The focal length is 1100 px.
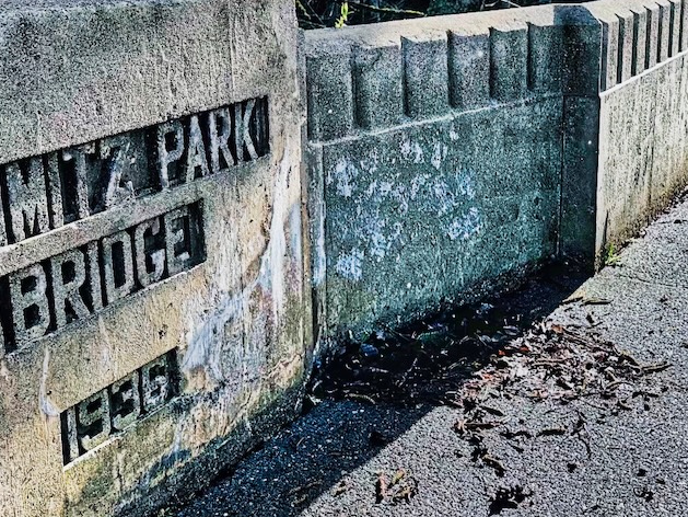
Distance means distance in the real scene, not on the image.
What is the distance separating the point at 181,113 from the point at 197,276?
0.47 m

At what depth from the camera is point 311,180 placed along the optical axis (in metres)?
3.75

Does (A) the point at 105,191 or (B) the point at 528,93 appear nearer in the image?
(A) the point at 105,191

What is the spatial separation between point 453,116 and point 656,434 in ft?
4.82

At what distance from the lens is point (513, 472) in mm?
3432

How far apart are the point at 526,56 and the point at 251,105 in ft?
5.91

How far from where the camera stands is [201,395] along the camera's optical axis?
3.27 metres

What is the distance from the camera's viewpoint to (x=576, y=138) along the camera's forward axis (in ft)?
16.3

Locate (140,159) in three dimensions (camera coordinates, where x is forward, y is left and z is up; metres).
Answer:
(2.90, 0.53, 0.26)

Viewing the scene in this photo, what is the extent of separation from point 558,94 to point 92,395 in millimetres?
2838

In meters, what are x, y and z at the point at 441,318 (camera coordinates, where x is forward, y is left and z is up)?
(4.58, -0.41, -0.25)

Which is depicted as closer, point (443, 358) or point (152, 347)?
point (152, 347)

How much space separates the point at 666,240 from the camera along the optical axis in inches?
231

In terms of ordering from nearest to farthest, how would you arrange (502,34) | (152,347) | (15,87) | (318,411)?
(15,87), (152,347), (318,411), (502,34)

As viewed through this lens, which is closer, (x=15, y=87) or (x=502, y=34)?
(x=15, y=87)

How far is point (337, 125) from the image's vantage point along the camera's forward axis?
386 centimetres

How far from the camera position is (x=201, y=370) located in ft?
10.7

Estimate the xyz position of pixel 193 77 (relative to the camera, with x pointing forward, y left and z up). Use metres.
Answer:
(3.03, 0.41, 0.49)

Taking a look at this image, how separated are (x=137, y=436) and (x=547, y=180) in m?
2.58

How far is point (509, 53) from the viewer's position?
4.59m

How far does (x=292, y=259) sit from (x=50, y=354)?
112 centimetres

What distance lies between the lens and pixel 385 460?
3505 mm

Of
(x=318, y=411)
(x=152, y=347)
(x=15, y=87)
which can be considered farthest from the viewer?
(x=318, y=411)
